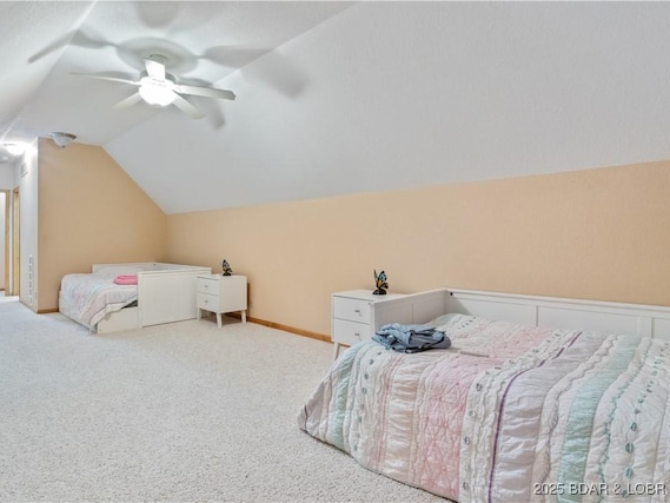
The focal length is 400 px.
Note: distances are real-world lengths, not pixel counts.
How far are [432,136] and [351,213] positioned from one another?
4.25 ft

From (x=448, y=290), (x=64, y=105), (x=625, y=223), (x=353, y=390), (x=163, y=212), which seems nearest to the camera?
(x=353, y=390)

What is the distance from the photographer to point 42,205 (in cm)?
568

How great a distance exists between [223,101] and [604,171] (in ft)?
10.3

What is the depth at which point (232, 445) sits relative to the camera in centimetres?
216

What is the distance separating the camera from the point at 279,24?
99.7 inches

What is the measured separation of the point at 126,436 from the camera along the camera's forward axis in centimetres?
224

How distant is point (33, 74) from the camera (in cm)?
305

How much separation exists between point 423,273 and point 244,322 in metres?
2.63

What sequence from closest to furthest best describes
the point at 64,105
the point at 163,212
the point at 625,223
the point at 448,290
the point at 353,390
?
the point at 353,390 → the point at 625,223 → the point at 448,290 → the point at 64,105 → the point at 163,212

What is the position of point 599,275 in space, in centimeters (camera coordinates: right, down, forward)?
(174, 16, 269)

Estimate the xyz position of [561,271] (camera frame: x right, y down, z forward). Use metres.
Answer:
(1.57, 0.14, 2.84)

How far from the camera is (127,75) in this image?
335 cm

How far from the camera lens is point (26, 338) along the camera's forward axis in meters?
4.29

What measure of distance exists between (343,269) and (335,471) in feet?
7.83

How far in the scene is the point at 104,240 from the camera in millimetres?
6298

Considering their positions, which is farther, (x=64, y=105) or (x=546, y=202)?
(x=64, y=105)

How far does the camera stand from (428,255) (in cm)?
351

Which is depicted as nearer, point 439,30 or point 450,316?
point 439,30

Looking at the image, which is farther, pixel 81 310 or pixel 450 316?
pixel 81 310

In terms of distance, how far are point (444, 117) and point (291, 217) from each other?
2302mm

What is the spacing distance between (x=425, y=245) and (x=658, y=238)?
1567 mm

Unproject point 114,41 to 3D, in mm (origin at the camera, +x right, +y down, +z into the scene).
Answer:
(-1533, -1457, 2752)
